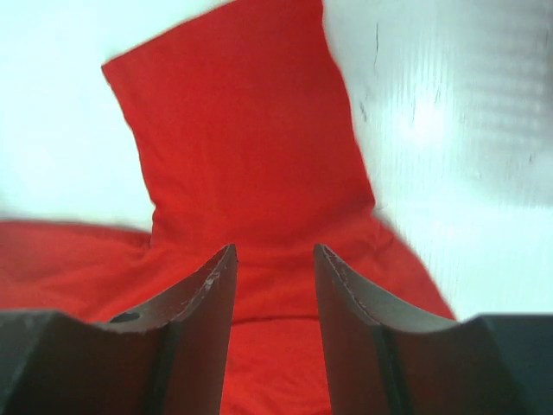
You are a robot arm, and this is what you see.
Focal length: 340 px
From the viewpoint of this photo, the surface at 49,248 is 13 inches away.
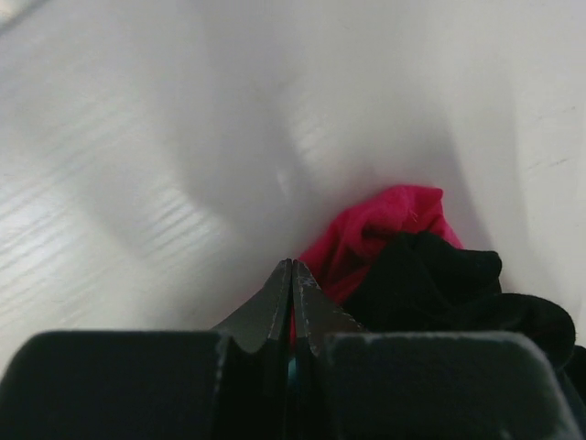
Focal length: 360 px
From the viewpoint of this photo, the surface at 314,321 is 3 inches away.
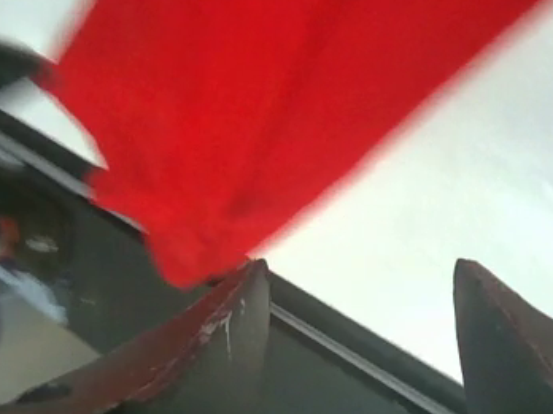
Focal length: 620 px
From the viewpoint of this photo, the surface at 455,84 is 12 inches away.
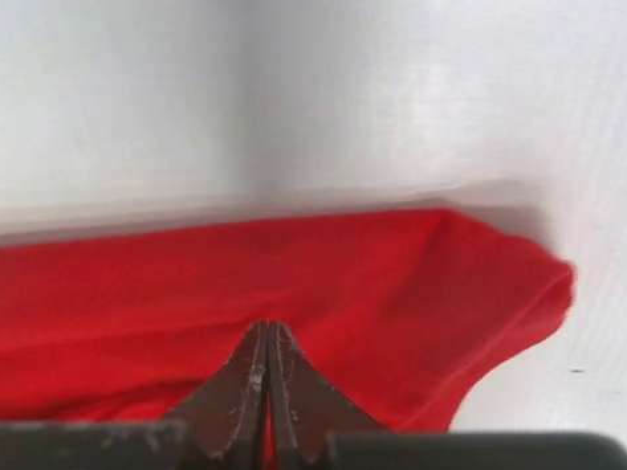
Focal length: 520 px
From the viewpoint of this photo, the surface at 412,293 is 7 inches away.
